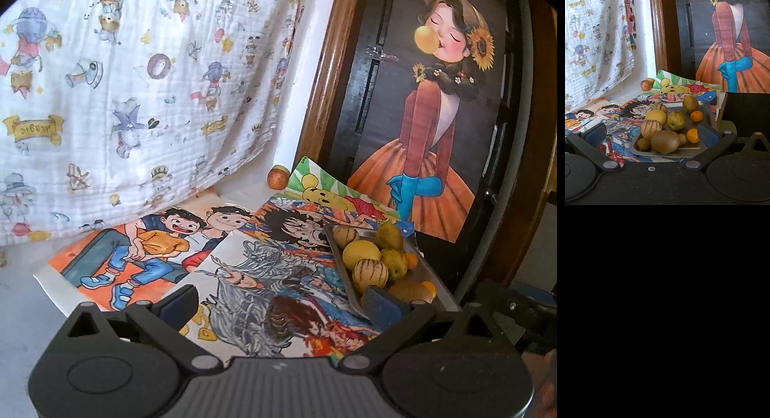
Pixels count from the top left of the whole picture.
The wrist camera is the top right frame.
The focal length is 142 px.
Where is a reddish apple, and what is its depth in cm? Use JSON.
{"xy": [646, 84], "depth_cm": 75.7}
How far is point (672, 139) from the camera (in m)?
0.259
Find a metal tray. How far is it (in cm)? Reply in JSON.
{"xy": [669, 154], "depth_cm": 25.3}
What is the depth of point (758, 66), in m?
0.732
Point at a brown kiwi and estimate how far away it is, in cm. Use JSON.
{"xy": [665, 141], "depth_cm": 26.2}
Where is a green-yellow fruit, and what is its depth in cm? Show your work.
Location: (676, 120)
Endpoints: (665, 124), (685, 118)
Span in pixels = √((685 − 665)² + (124 − 118)²) = 21 px
True span ≈ 5.1 cm
Depth = focal length × true span ÷ span in pixels = 142 × 5.1 ÷ 21 = 34.5 cm
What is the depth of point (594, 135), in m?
0.097
